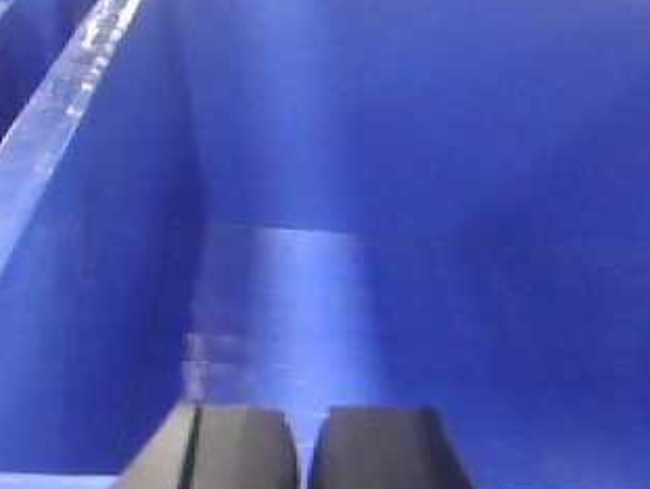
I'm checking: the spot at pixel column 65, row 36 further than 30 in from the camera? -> no
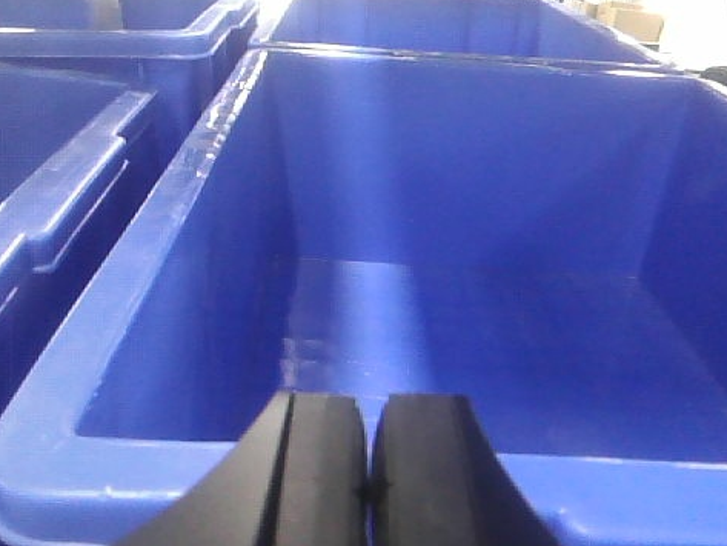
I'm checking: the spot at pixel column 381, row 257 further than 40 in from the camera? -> no
